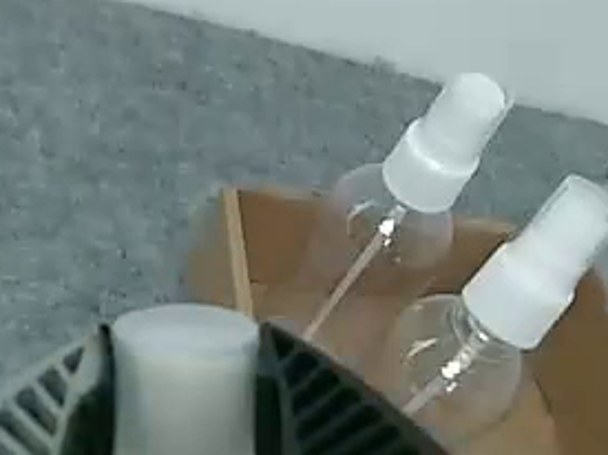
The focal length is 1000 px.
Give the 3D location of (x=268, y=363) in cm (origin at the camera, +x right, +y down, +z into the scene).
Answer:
(-0.5, 1.8, 12.8)

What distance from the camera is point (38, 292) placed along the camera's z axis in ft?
1.368

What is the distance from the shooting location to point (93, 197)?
455 mm

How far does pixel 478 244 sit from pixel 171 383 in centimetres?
35.6

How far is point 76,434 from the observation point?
0.110 m

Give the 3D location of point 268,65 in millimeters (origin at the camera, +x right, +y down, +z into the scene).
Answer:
(-20, -90, 551)

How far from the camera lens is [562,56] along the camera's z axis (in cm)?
61.7

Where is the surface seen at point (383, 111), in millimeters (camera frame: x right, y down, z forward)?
(45, -66, 570)

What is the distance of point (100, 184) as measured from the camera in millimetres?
460

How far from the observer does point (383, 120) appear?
56.7 cm

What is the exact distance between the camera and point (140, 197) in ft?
1.523

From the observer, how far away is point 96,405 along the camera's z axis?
0.387 ft

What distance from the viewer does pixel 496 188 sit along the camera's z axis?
0.581 metres

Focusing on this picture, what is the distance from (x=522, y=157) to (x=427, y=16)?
0.336 feet
